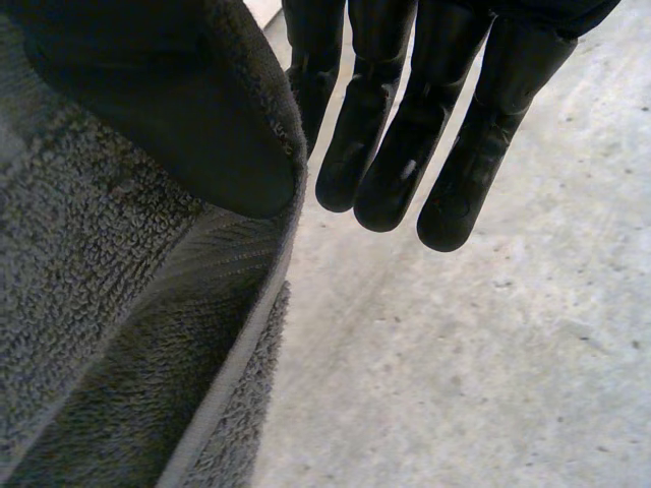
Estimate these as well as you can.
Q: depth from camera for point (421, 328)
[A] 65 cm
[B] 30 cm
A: [A]
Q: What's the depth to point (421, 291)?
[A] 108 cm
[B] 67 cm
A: [B]
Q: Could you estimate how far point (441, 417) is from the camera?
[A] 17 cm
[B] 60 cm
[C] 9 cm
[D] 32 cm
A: [B]
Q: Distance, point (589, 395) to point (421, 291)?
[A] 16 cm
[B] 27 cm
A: [B]
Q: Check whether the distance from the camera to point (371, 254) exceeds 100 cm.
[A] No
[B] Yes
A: [A]
